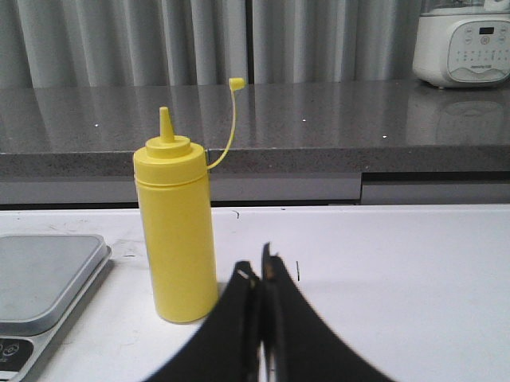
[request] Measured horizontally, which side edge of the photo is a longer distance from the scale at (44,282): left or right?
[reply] right
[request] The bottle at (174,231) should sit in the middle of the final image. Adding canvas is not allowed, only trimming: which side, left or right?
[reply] right
